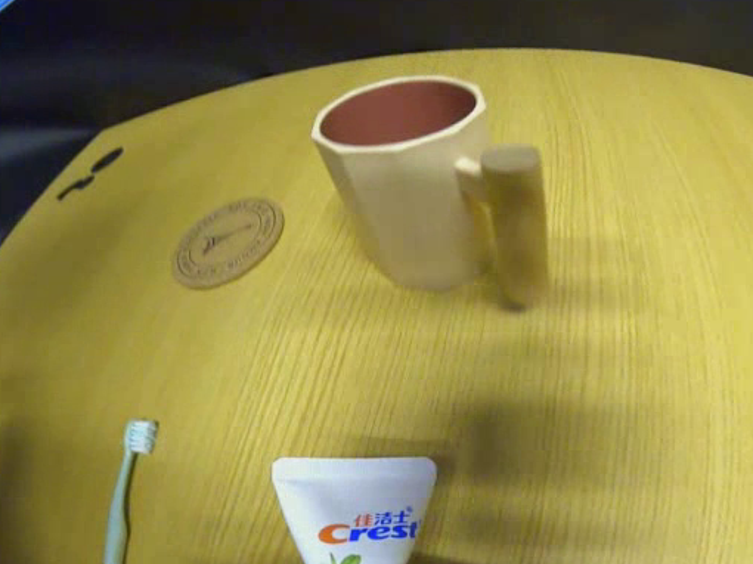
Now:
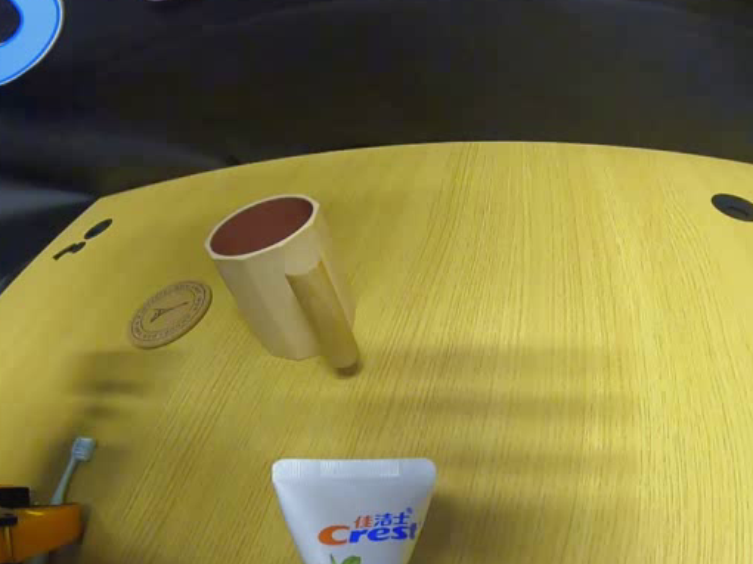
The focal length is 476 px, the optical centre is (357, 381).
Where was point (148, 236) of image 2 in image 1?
[173, 160]
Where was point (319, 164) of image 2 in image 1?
[376, 69]
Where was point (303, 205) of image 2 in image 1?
[443, 90]
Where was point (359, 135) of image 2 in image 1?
[424, 36]
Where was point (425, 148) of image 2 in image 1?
[502, 53]
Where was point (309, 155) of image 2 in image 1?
[361, 60]
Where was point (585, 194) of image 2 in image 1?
[701, 112]
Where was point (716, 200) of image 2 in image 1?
out of view
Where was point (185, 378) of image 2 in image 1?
[274, 326]
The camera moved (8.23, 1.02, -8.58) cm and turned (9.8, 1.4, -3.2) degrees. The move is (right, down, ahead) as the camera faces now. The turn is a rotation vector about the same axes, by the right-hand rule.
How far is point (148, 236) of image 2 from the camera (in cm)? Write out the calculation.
Match in image 1: (173, 160)
Lens distortion: too large to triangulate
Depth ≈ 57.9 cm
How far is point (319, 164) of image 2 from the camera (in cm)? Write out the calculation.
Match in image 1: (376, 69)
Lens distortion: too large to triangulate
Depth ≈ 57.7 cm
